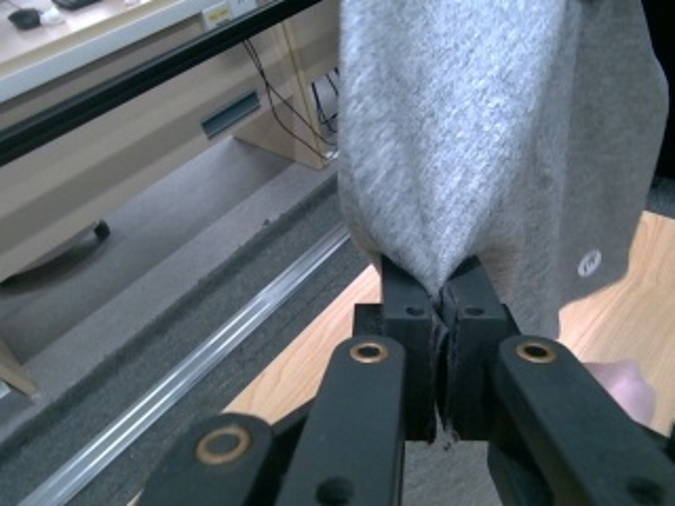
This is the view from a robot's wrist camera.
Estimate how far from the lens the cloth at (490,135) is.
The distance from the camera to the cloth at (490,135) is 91 mm.
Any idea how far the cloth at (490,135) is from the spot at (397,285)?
Taking depth into account, the cloth at (490,135) and the spot at (397,285) are 36 mm apart.
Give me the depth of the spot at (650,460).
From where the picture was taken, the spot at (650,460) is about 47 mm away.
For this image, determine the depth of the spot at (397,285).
The camera is separated from the spot at (397,285) by 93 mm.
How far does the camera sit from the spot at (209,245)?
The image puts the spot at (209,245) at a depth of 1592 mm.
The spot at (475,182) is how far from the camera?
The range from the camera to the spot at (475,182) is 92 mm.
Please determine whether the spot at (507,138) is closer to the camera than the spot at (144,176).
yes
